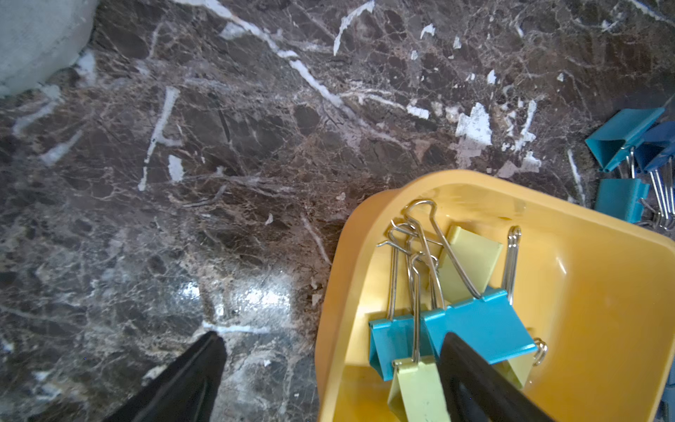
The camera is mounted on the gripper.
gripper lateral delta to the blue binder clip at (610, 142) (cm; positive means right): +24
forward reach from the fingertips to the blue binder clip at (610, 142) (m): 0.14
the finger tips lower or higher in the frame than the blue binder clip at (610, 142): lower
